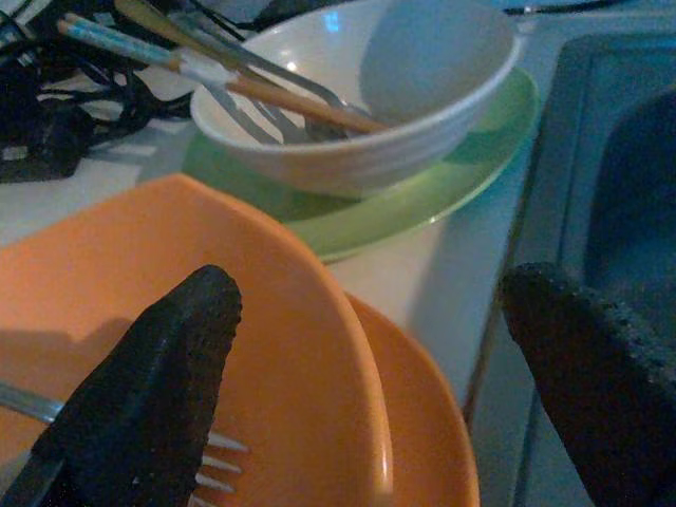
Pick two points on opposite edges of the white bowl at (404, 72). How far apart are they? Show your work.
Real size ≈ 14.2 cm
Edge pixels: (229, 152), (511, 25)
Size in the image = √((511 − 229)² + (152 − 25)²) = 309 px
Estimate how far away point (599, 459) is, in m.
0.070
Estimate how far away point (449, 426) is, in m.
0.128
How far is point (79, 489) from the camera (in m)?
0.053
